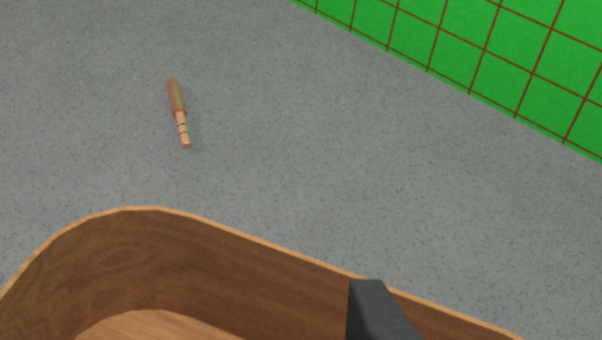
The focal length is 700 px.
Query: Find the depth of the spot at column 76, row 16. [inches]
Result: 20.2 in
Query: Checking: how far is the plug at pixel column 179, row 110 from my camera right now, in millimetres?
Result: 441 mm
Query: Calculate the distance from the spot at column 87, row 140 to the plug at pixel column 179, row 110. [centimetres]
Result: 6.0 cm
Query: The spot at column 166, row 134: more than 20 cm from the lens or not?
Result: yes
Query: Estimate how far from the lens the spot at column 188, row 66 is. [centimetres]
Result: 48.6 cm
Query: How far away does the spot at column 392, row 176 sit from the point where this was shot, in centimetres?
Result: 43.2 cm
